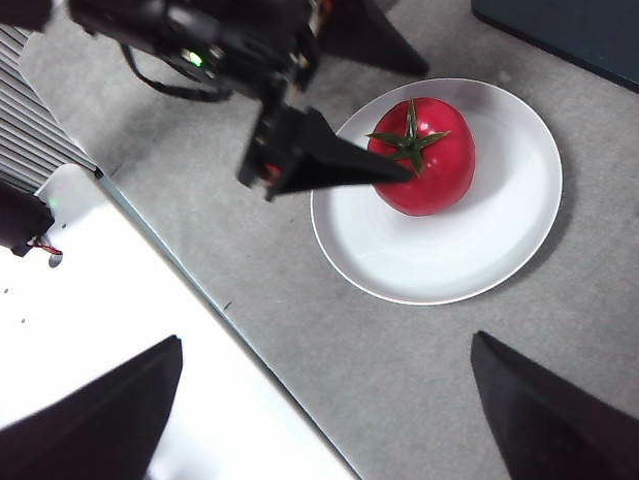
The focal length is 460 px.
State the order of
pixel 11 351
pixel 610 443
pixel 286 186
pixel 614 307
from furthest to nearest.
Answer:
pixel 11 351 > pixel 614 307 > pixel 286 186 > pixel 610 443

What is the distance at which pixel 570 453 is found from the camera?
3.15 inches

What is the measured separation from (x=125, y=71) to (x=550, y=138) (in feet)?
1.587

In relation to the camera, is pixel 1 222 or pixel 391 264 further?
pixel 1 222

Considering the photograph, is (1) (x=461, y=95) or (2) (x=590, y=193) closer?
(2) (x=590, y=193)

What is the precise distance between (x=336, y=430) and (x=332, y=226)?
154mm

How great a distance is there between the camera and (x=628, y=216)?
0.305 m

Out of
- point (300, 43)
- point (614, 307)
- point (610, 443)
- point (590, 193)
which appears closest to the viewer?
point (610, 443)

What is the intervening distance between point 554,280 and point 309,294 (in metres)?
0.179

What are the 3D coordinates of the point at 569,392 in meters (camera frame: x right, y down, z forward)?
(0.047, 0.029, 0.088)

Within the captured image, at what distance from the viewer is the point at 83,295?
0.468 m

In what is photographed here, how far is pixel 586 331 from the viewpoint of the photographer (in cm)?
29.3

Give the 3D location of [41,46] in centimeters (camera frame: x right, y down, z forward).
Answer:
(-39.2, -27.3, 66.3)

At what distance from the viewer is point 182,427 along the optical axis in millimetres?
380

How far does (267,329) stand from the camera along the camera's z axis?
0.381 metres

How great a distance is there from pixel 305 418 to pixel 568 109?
30.1cm

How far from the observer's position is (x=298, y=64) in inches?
9.77

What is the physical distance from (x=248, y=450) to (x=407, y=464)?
0.120m

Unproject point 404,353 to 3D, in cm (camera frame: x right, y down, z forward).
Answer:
(6.1, 8.1, 33.3)

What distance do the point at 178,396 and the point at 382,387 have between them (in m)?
0.175

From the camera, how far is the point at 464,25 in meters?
0.404

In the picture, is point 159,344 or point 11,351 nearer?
point 159,344

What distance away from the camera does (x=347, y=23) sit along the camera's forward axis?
0.272m
